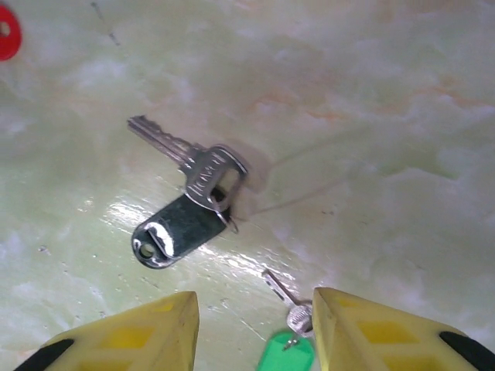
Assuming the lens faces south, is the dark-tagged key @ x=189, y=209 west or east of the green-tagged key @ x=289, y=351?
East

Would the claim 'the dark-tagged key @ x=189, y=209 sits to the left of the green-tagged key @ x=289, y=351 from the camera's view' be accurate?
Yes

